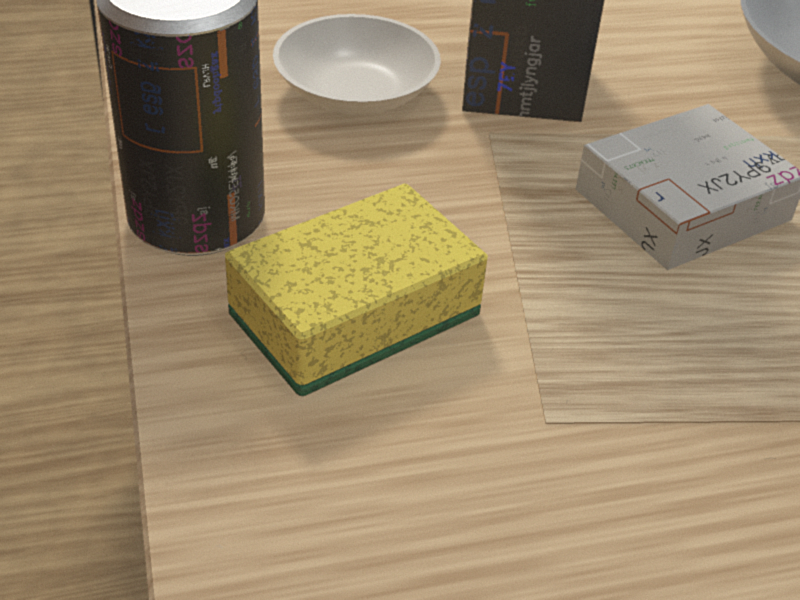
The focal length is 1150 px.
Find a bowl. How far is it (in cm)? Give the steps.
Location: (356, 62)
Opposite edges: (275, 64), (439, 64)
Size in the image = 439 - 275 = 164 px
Real size ≈ 8.9 cm
Depth = focal length · real size / size in the image = 1150 · 8.9 / 164 = 62.4 cm
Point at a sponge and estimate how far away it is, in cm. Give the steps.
Location: (354, 286)
Opposite edges: (245, 333), (462, 232)
Size in the image = √((462 - 245)² + (333 - 232)²) = 239 px
Real size ≈ 10.4 cm
Depth = focal length · real size / size in the image = 1150 · 10.4 / 239 = 50.0 cm
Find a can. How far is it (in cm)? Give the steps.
Location: (187, 119)
Opposite edges: (114, 129), (261, 124)
Size in the image = √((261 - 114)² + (129 - 124)²) = 147 px
Real size ≈ 6.3 cm
Depth = focal length · real size / size in the image = 1150 · 6.3 / 147 = 49.3 cm
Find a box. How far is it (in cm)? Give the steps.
Location: (688, 184)
Opposite edges: (606, 215), (770, 149)
Size in the image = √((770 - 606)² + (215 - 149)²) = 177 px
Real size ≈ 8.9 cm
Depth = focal length · real size / size in the image = 1150 · 8.9 / 177 = 57.8 cm
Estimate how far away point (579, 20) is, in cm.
59.2
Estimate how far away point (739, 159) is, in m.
0.563
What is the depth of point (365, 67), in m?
0.657
